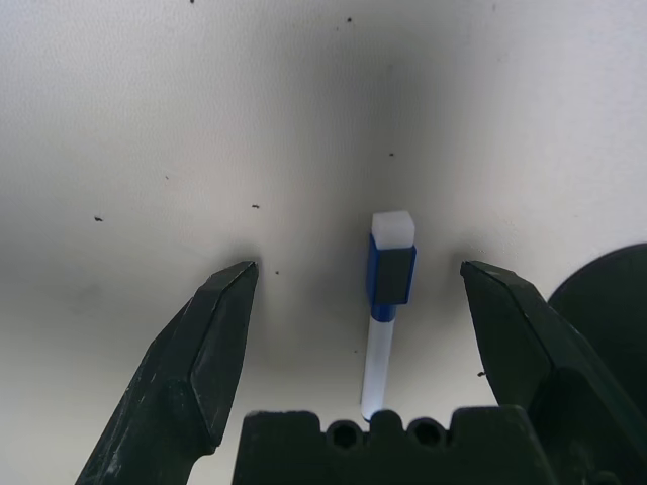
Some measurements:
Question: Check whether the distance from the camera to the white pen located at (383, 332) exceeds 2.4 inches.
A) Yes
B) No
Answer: A

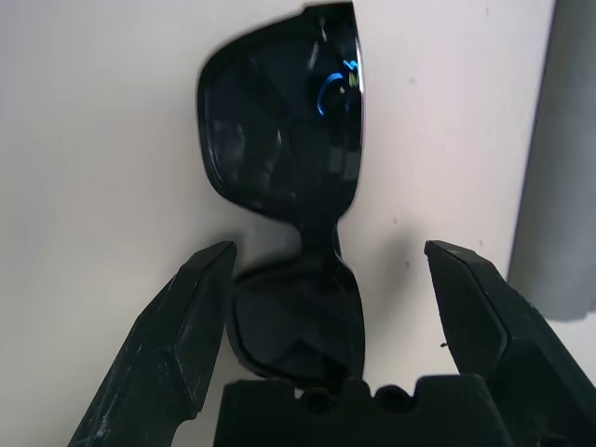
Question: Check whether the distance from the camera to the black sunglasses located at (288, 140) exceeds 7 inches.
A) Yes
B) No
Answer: B

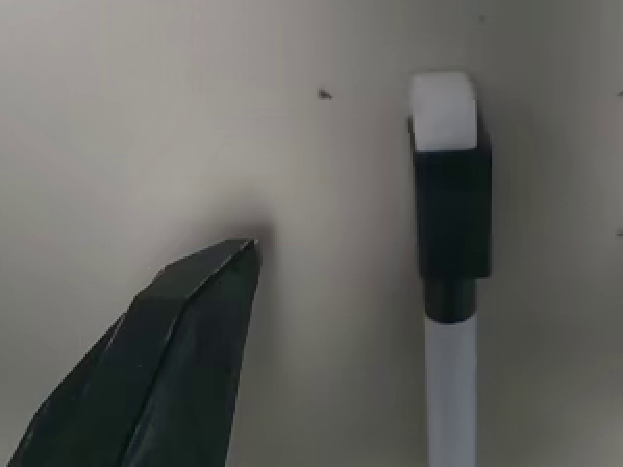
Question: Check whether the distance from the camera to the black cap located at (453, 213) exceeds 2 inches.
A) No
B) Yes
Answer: B

